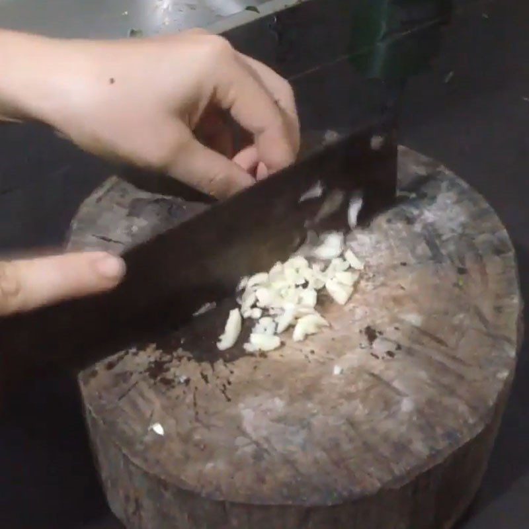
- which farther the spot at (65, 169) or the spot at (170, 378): the spot at (65, 169)
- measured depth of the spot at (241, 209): 67.4 cm
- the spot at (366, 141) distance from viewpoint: 69.8 cm
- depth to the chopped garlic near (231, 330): 68.1 cm
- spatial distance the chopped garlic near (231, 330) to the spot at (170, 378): 4.5 cm
